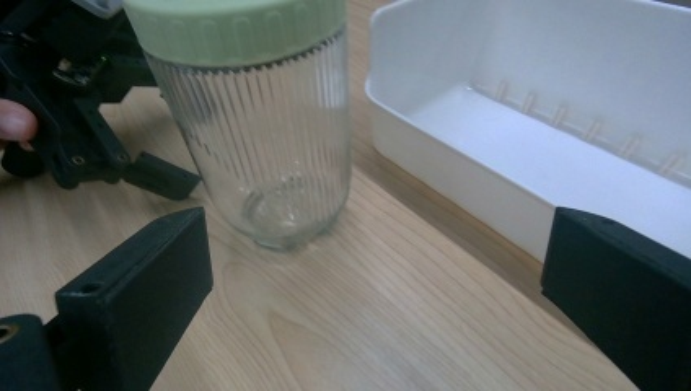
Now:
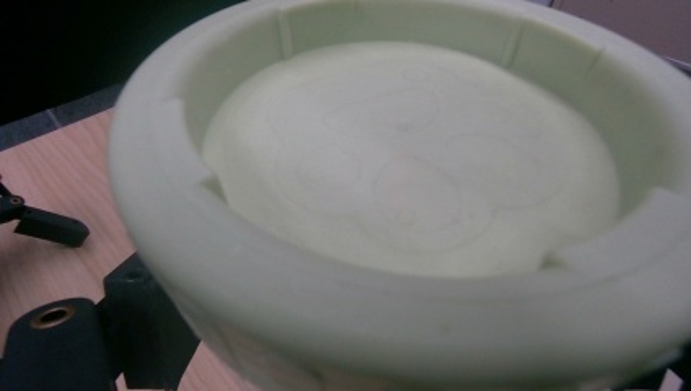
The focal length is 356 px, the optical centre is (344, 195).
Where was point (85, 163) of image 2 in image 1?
hidden
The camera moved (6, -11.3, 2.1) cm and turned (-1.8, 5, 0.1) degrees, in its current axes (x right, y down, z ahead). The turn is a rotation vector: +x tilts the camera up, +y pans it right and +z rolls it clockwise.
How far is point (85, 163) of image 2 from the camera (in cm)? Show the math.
In image 1: hidden, so can't triangulate
Estimated depth ≈ 33.2 cm
